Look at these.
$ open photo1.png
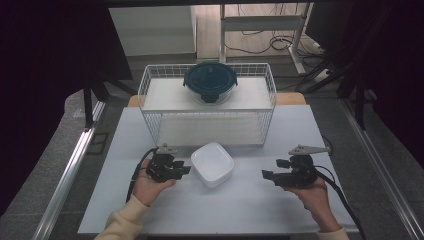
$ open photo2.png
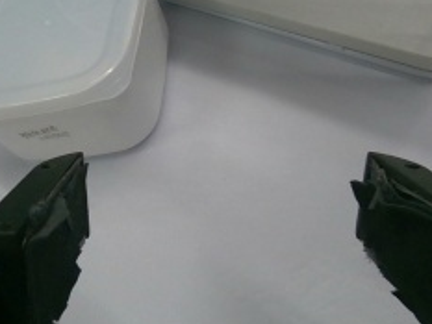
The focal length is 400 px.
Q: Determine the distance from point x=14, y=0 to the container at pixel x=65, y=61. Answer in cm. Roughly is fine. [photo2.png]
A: 8
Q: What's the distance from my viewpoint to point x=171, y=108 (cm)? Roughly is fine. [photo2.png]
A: 25
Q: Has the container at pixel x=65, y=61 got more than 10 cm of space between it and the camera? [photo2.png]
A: Yes.
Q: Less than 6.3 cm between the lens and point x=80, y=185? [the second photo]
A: No.
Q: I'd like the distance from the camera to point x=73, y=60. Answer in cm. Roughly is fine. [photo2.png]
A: 20
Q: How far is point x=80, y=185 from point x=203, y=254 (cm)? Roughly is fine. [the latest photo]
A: 12
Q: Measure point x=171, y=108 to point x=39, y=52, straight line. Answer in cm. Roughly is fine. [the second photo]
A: 8
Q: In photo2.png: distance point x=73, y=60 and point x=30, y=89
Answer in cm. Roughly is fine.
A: 3
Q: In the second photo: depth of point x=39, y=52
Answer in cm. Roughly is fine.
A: 21
